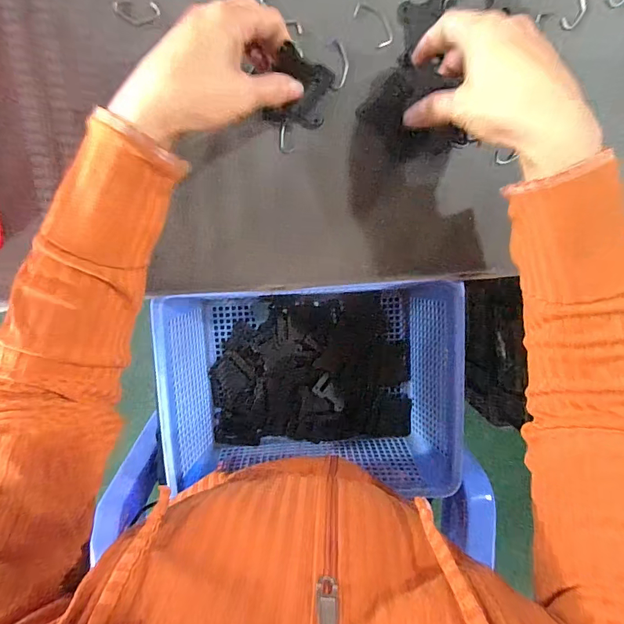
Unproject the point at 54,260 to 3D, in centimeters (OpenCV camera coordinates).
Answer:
(-15.5, -3.1, 23.7)

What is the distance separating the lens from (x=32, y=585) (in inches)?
7.35

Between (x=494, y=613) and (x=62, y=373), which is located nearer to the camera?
(x=494, y=613)

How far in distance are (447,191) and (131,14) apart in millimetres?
290

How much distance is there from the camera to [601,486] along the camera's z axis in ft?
0.770

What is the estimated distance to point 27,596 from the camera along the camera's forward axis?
183mm

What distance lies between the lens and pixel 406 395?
0.504 metres

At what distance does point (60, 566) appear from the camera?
202mm

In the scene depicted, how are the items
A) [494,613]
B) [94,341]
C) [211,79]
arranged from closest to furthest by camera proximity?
[494,613]
[211,79]
[94,341]

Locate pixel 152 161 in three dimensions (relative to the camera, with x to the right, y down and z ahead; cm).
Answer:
(-9.4, -8.9, 23.3)

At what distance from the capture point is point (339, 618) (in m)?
0.184

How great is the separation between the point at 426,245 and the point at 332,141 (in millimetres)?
122

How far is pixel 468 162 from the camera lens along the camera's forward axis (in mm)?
336

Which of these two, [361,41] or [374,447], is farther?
[374,447]

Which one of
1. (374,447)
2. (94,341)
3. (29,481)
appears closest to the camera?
(29,481)

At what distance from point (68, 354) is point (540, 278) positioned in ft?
1.022

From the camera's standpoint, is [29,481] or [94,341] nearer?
[29,481]

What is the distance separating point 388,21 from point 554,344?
27.9 centimetres

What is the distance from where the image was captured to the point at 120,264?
0.824 ft

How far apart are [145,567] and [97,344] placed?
140mm

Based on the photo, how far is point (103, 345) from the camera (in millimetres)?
269

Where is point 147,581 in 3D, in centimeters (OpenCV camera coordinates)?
(-7.9, 12.9, 18.8)

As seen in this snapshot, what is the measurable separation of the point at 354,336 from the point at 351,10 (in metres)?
0.321
